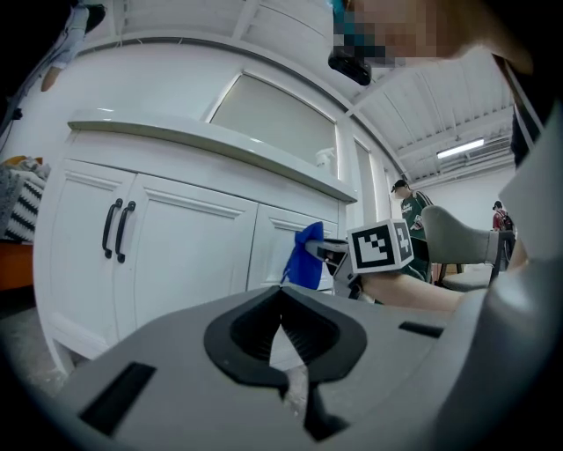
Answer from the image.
Q: How far back from the lens is the spot at (354, 129)? Give it in inches.
A: Roughly 73.4 inches
Q: How far back from the lens is the spot at (173, 194)? Give it in inches.
A: Roughly 9.1 inches
Q: How far back from the lens is the spot at (295, 256)? Give it in inches.
A: Roughly 11.4 inches
